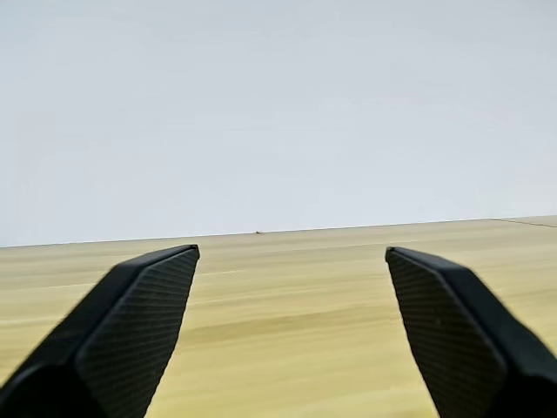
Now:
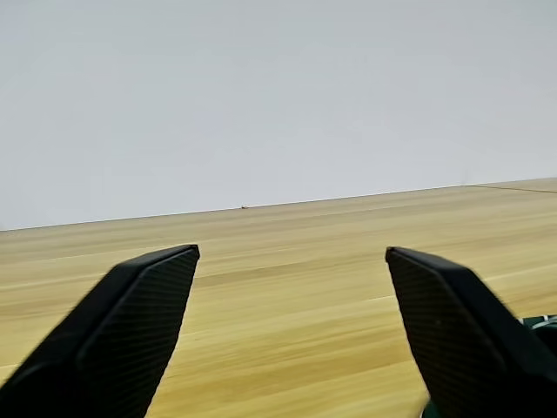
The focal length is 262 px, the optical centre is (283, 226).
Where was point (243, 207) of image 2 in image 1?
[257, 232]
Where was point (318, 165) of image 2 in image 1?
[339, 192]
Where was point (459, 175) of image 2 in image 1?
[485, 208]
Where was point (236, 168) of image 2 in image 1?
[253, 191]
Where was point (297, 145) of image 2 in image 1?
[317, 171]
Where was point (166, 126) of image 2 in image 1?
[185, 146]
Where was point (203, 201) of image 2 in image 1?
[216, 224]
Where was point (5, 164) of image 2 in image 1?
[15, 177]
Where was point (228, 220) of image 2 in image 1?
[243, 247]
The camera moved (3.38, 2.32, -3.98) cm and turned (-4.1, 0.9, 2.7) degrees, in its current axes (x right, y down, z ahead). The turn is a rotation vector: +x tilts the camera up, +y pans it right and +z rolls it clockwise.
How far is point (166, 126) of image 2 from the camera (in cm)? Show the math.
Match in image 1: (185, 146)
Lens distortion: small
Corrected for the turn = (185, 146) rotated by (4.1, -0.9, -2.7) degrees = (174, 129)
Shift in x = 174 - 166 = 8 px, too small to triangulate
Depth by eye ≈ 66.3 cm
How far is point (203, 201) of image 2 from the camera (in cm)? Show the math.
Match in image 1: (216, 224)
Lens distortion: small
Corrected for the turn = (216, 224) rotated by (4.1, -0.9, -2.7) degrees = (211, 208)
Shift in x = 211 - 203 = 8 px, too small to triangulate
Depth by eye ≈ 72.6 cm
